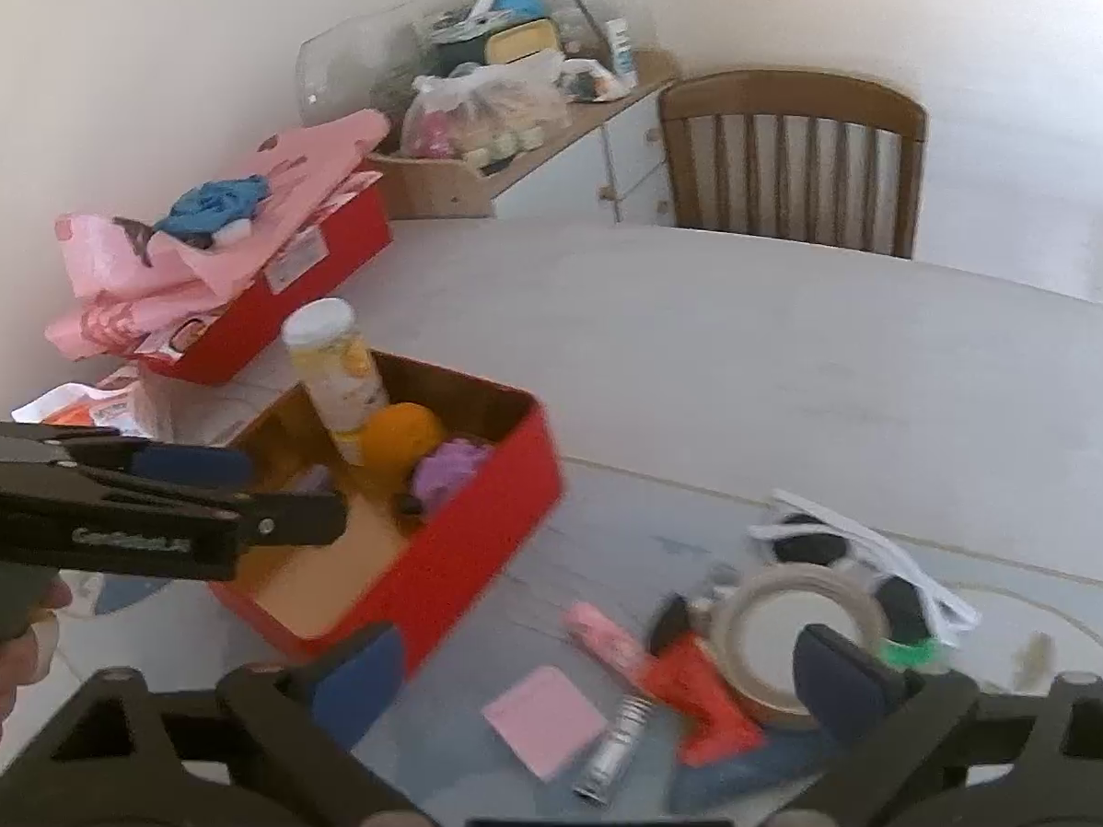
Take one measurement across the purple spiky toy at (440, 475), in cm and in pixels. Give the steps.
True size ≈ 4.3 cm
Edge pixels: (415, 501), (472, 444)
Size in pixels = √((472 − 415)² + (501 − 444)²) = 81 px
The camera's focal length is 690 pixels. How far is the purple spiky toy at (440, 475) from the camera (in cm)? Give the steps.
Depth = focal length × true size / size in pixels = 690 × 4.3 / 81 = 36.6 cm
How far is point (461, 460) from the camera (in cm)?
35.7
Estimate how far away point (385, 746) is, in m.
0.299
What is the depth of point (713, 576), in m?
0.342
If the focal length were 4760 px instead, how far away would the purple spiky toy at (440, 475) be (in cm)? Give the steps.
Depth = focal length × true size / size in pixels = 4760 × 4.3 / 81 = 252.7 cm
